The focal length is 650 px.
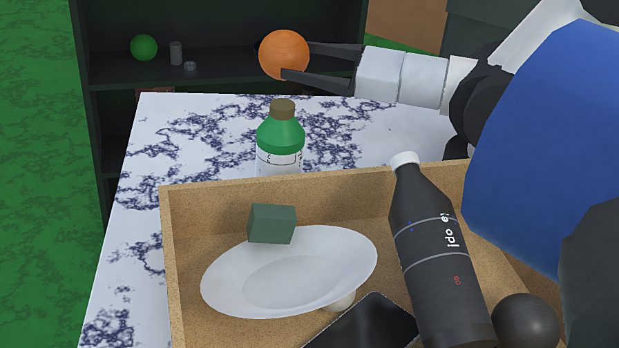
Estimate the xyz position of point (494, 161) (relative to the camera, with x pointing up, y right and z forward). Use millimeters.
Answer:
(5, 72, 250)

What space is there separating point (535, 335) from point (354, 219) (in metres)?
0.266

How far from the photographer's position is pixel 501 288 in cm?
72.2

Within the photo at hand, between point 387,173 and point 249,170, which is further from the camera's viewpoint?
point 249,170

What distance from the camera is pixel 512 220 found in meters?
0.255

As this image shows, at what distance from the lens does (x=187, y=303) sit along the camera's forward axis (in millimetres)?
672

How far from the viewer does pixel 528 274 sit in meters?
0.720

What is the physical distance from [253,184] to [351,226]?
0.458 ft

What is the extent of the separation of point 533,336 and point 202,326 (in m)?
0.318

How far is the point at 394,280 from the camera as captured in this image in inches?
28.34

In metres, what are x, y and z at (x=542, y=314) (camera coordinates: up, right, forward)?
(-0.132, 0.219, 0.609)

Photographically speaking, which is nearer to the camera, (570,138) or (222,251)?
(570,138)

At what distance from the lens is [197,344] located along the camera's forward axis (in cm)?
63.2

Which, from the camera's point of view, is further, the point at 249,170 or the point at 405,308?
the point at 249,170

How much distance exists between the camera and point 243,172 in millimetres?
863

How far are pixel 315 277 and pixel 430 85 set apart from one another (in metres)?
0.335

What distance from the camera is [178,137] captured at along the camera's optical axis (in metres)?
0.918
